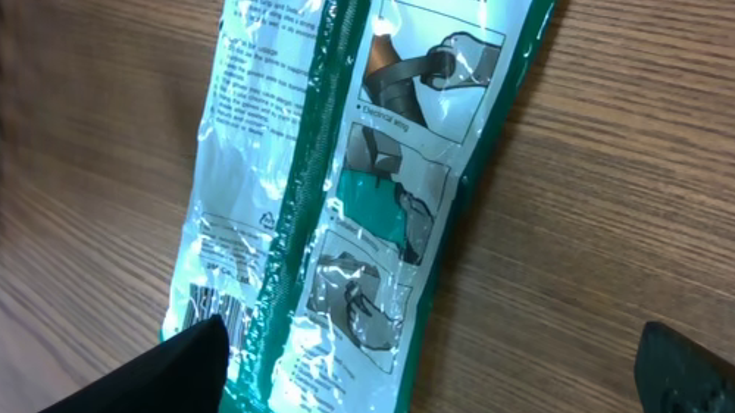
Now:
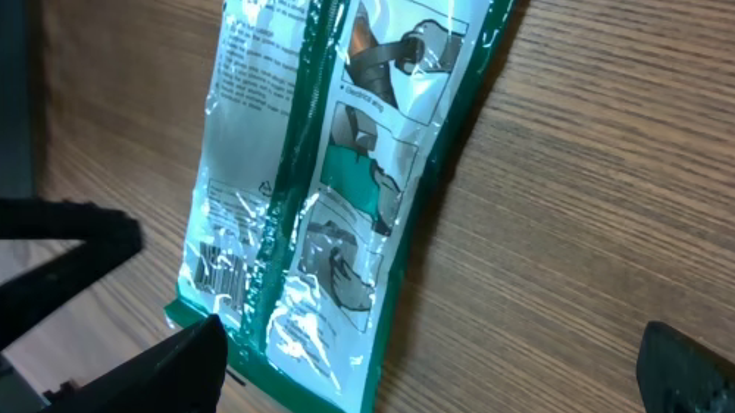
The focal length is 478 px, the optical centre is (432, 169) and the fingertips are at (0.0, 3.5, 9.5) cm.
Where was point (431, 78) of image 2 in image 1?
[465, 93]
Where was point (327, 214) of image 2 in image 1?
[341, 245]
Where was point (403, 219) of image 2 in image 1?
[434, 246]
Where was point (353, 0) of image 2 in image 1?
[371, 14]
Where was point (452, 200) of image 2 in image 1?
[483, 224]
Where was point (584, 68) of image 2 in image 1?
[627, 79]
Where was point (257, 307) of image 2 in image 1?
[259, 353]
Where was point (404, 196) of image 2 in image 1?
[436, 221]
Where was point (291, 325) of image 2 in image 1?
[300, 371]
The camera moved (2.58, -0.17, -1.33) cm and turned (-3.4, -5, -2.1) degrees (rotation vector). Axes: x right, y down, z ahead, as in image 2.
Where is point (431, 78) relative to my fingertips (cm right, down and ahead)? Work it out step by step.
Same point in image 1: (465, 93)
Lens distortion: small
With the camera's turn undone = (465, 93) rotated by (3.4, 5, 2.1) degrees = (511, 65)
Parallax in x = 511 - 431 = 80 px
Pixels from centre = 511 - 432 = 79 px
Depth = (focal length * move right - pixels from centre * move ahead) / parallax = (478 * 2.58 - 79 * (-1.33)) / 80 = (1233.24 - (-105.07)) / 80 = 1338.31 / 80 = 16.7 cm
Right of the camera = (x - centre x) * depth / focal length = (431 - 432) * 16.7 / 478 = 0.0 cm
Down from the camera = (y - centre y) * depth / focal length = (78 - 169) * 16.7 / 478 = -3.2 cm
Offset = (right, down, depth) - fingertips = (0.0, -3.2, 16.7) - (0.0, 3.5, 9.5) = (0.0, -6.7, 7.2) cm
If I closed now, would that point be between the fingertips? no
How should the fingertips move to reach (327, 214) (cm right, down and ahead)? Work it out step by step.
Same point in image 1: (341, 245)
Lens distortion: small
With the camera's turn undone = (341, 245) rotated by (3.4, 5, 2.1) degrees = (382, 213)
Parallax in x = 382 - 327 = 55 px
Pixels from centre = 382 - 432 = -50 px
Depth = (focal length * move right - pixels from centre * move ahead) / parallax = (478 * 2.58 - (-50) * (-1.33)) / 55 = (1233.24 - 66.5) / 55 = 1166.74 / 55 = 21.2 cm
Right of the camera = (x - centre x) * depth / focal length = (327 - 432) * 21.2 / 478 = -4.7 cm
Down from the camera = (y - centre y) * depth / focal length = (214 - 169) * 21.2 / 478 = 2.0 cm
Offset = (right, down, depth) - fingertips = (-4.7, 2.0, 21.2) - (0.0, 3.5, 9.5) = (-4.7, -1.5, 11.7) cm
If I closed now, would that point be between the fingertips? no
